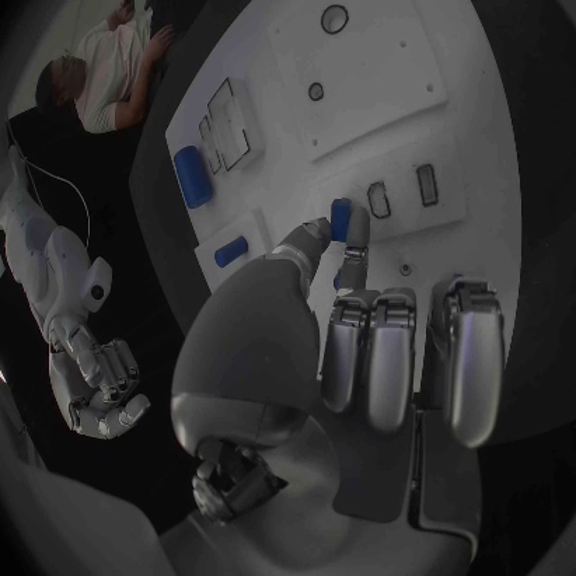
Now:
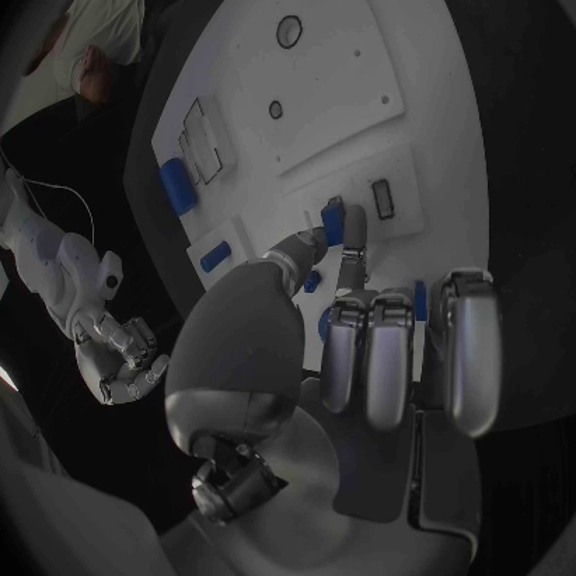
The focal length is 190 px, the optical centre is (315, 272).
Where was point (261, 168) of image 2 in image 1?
[292, 155]
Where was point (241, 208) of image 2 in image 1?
[264, 199]
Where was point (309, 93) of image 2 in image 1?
[353, 76]
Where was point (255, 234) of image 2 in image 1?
[278, 229]
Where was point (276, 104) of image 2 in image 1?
[317, 86]
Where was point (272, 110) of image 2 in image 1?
[312, 91]
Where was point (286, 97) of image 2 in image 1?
[328, 79]
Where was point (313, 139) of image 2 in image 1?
[356, 122]
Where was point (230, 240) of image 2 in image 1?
[248, 234]
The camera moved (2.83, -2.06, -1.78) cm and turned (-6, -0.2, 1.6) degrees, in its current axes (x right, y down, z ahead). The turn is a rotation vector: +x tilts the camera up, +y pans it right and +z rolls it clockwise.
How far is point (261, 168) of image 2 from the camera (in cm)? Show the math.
In image 1: (292, 155)
Lens distortion: too large to triangulate
Estimated depth ≈ 16.4 cm
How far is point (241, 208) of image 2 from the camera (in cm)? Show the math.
In image 1: (264, 199)
Lens distortion: too large to triangulate
Estimated depth ≈ 19.7 cm
